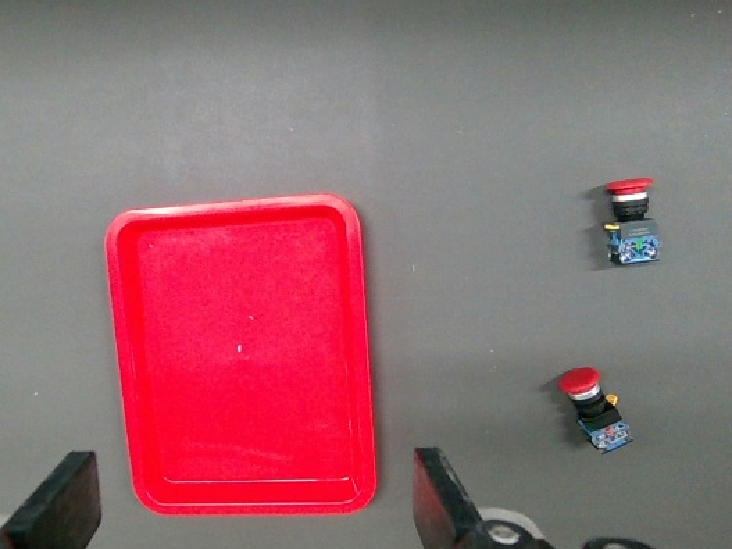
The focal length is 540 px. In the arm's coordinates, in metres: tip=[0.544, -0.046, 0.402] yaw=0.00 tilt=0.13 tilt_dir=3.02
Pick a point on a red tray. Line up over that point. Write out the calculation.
Red tray: at (238, 352)
Going straight down, the gripper lands at: (334, 312)
Error right in the image: about -0.104 m
Error up in the image: about -0.044 m
Image right, in the arm's axes = (cos(yaw), sin(yaw)) = (cos(0.00), sin(0.00)) = (1.000, 0.000)
Image up, in the arm's axes = (-sin(yaw), cos(yaw)) = (0.000, 1.000)
Move = error right * image right + error up * image up = -0.104 * (1.000, 0.000) + (-0.044) * (0.000, 1.000) = (-0.104, -0.044) m
New position = tip + move = (0.544, -0.046) + (-0.104, -0.044) = (0.440, -0.090) m
Length of the move = sqrt((-0.104)^2 + (-0.044)^2) = 0.113 m
Lined up already (within 0.02 m)? 0.113 >= 0.02, so no
